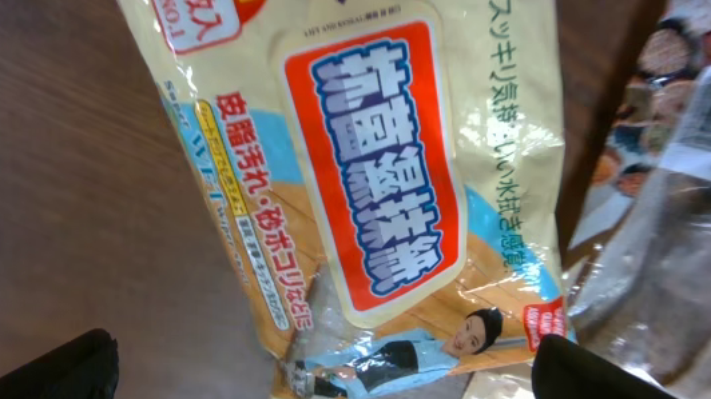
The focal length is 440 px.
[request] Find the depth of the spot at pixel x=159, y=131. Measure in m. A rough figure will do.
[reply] around 0.15 metres
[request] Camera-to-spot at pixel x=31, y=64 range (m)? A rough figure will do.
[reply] around 0.13 metres
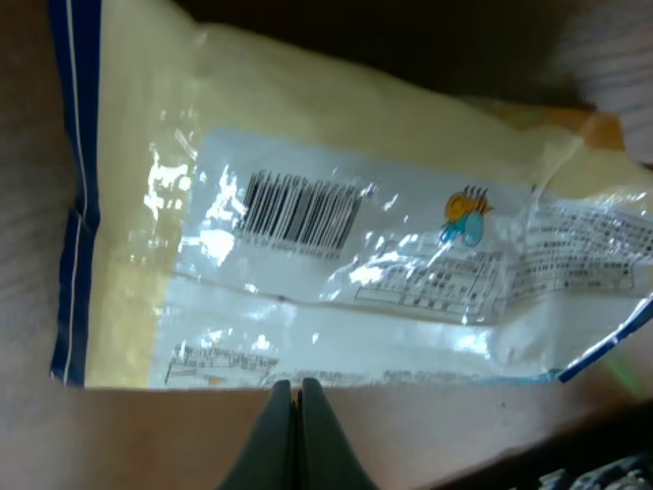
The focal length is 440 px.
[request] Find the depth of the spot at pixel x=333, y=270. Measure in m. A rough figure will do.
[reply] around 0.11 metres
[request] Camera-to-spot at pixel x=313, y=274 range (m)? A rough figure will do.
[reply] around 0.11 metres
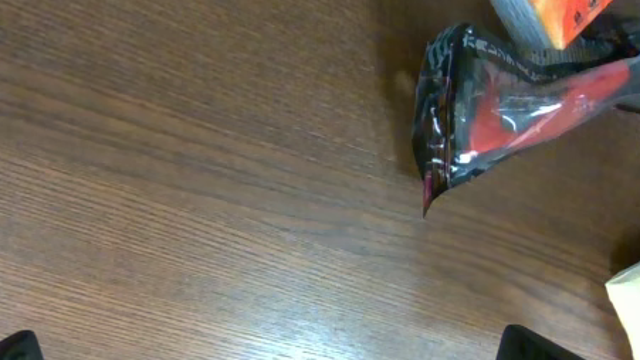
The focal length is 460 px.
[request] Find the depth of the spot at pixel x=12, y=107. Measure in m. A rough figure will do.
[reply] around 0.16 metres
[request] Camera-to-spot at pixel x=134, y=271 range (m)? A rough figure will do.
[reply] around 0.19 metres
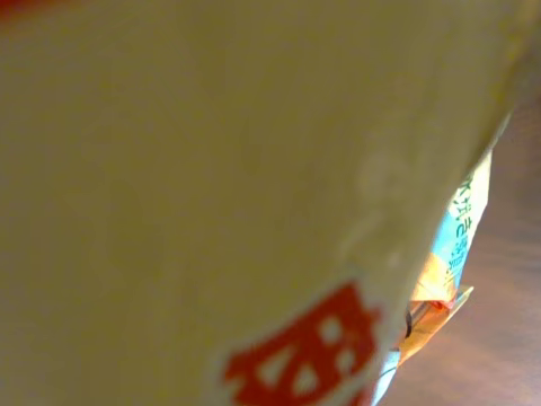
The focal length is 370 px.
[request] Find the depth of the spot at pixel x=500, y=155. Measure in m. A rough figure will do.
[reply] around 0.16 metres
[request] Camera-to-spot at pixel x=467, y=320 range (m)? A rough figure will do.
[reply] around 0.19 metres
